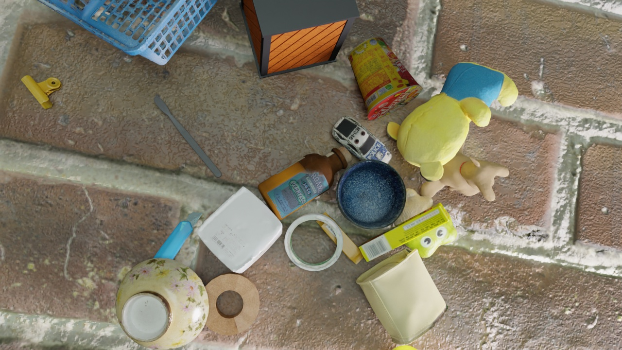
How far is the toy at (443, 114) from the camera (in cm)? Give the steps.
Opposite edges: (498, 70), (408, 163)
Real span ≈ 21.3 cm
Span in the image = sqrt((498 - 408)^2 + (163 - 70)^2) = 129 px
Focal length ≈ 450 px
Depth = focal length * real span / span in the image = 450 * 21.3 / 129 = 74.3 cm
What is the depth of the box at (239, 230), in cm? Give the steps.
Opposite edges: (214, 255), (266, 205)
Real span ≈ 11.6 cm
Span in the image = sqrt((266 - 214)^2 + (255 - 205)^2) = 72 px
Depth = focal length * real span / span in the image = 450 * 11.6 / 72 = 72.5 cm
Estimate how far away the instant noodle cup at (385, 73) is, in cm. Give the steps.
Opposite edges: (364, 41), (397, 108)
Real span ≈ 12.6 cm
Span in the image = sqrt((397 - 364)^2 + (108 - 41)^2) = 75 px
Depth = focal length * real span / span in the image = 450 * 12.6 / 75 = 75.6 cm
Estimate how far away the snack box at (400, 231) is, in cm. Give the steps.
Opposite edges: (363, 257), (448, 213)
Real span ≈ 15.4 cm
Span in the image = sqrt((448 - 363)^2 + (257 - 213)^2) = 96 px
Depth = focal length * real span / span in the image = 450 * 15.4 / 96 = 72.2 cm
